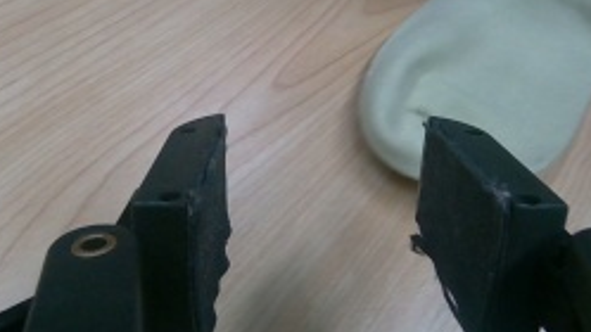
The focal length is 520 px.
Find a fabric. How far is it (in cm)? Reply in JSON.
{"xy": [497, 58], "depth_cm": 20.0}
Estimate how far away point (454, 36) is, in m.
0.201
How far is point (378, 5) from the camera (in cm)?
21.0
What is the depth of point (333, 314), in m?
0.128
